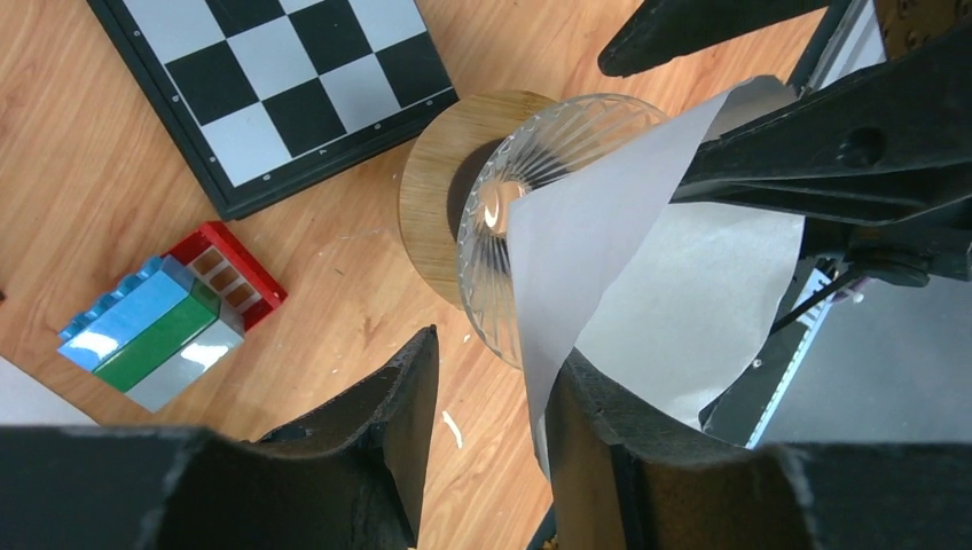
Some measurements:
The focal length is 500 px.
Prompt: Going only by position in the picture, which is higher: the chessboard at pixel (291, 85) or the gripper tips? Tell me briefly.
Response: The chessboard at pixel (291, 85) is higher in the picture.

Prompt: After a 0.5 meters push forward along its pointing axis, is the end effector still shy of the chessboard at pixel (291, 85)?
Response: no

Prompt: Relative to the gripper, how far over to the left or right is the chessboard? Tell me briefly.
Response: Best guess: 0.116 meters to the left.

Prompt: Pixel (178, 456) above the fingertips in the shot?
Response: No.

